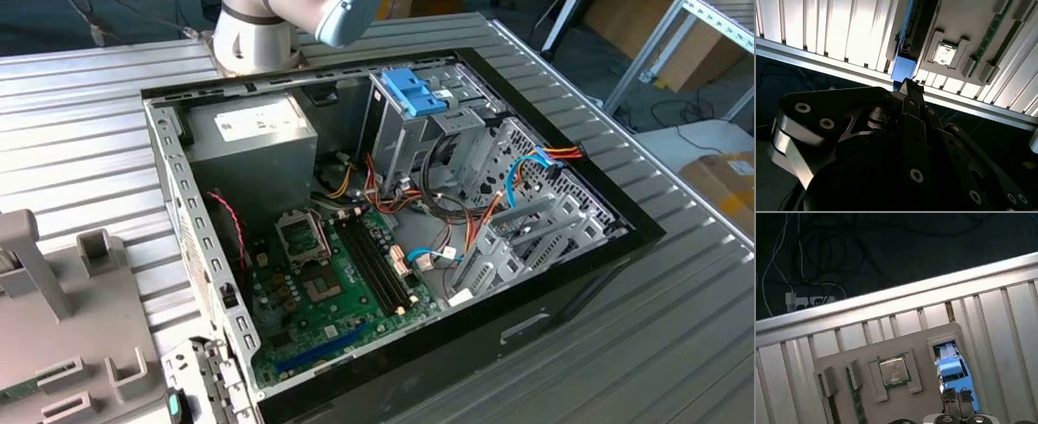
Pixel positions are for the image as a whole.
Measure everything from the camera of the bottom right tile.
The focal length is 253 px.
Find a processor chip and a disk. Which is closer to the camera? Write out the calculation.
Processor chip: at (895, 370), depth ≈ 32.8 cm
Disk: at (949, 367), depth ≈ 18.7 cm
Comparison: 18.7 < 32.8
Answer: disk
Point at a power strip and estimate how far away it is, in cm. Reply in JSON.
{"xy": [810, 299], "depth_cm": 118.3}
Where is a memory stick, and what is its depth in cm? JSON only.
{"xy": [857, 403], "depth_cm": 32.5}
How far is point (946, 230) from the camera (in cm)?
117.6
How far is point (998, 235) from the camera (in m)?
1.174
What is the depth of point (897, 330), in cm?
35.1
